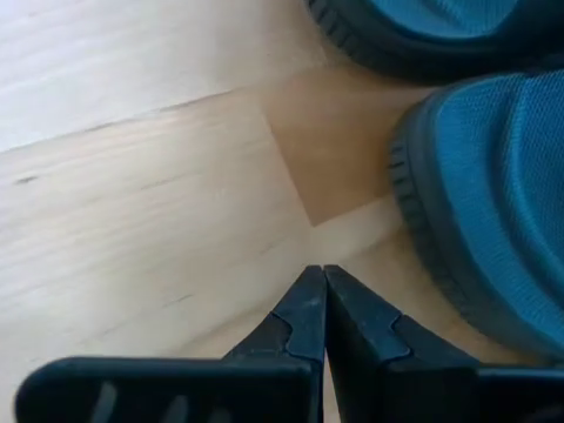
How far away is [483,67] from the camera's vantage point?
130 millimetres

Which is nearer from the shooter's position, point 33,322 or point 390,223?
point 33,322

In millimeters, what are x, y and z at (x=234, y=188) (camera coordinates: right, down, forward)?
(-14, -7, 110)

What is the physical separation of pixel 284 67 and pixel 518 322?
10.5cm

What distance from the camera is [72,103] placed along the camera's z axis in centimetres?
9.9

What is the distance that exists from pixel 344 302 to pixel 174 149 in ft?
0.205

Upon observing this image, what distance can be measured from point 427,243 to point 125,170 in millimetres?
90

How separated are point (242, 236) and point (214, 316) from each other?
0.023m

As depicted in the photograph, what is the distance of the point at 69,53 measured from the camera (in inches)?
3.98

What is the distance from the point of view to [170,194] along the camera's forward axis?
103mm

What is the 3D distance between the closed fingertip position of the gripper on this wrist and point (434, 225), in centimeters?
4.0

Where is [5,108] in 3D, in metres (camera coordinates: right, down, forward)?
(-0.069, -0.026, 0.094)

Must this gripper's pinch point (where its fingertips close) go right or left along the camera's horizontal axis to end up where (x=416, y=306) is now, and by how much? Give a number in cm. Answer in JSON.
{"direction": "right", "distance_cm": 3.5}

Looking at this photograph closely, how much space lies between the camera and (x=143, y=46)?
0.108 m

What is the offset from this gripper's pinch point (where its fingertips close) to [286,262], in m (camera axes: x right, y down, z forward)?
(-0.007, -0.005, 0.002)

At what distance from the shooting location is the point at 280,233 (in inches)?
4.42

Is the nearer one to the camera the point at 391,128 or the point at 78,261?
the point at 78,261

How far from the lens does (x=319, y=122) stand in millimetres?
123

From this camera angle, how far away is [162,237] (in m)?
0.101

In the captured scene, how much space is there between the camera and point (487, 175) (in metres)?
0.113

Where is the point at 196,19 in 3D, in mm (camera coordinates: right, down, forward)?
(-26, -58, 115)

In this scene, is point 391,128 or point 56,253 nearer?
point 56,253

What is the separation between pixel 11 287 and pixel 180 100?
64 mm

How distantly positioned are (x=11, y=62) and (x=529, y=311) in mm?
158
